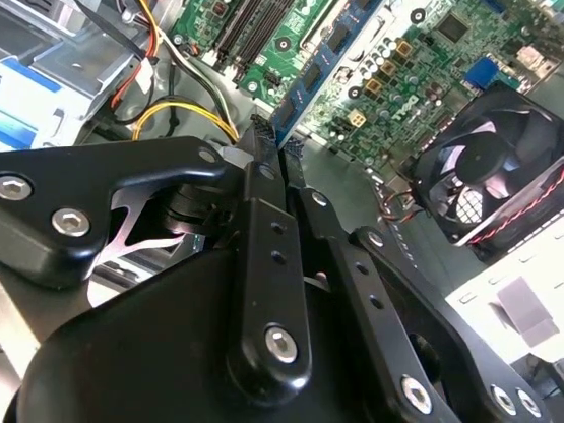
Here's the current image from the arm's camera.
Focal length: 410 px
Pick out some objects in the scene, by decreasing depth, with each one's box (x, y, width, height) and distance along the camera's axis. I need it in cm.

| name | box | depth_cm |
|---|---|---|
| black cable bundle | [165, 62, 15, 75] | 37.3 |
| black cooling fan | [411, 83, 153, 175] | 25.6 |

